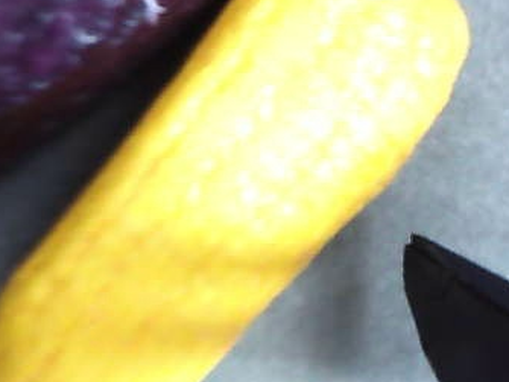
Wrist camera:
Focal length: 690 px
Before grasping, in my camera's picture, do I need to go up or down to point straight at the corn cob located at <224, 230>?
up

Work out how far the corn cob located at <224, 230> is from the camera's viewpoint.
approx. 11.0 cm

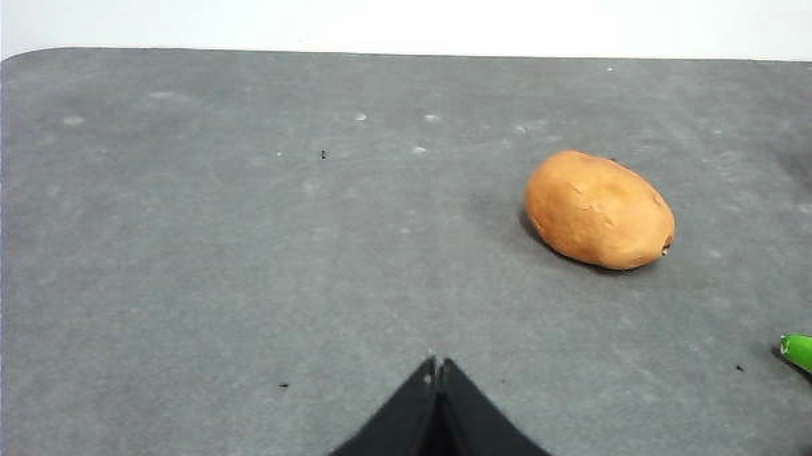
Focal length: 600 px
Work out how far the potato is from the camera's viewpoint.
approx. 33.7 cm

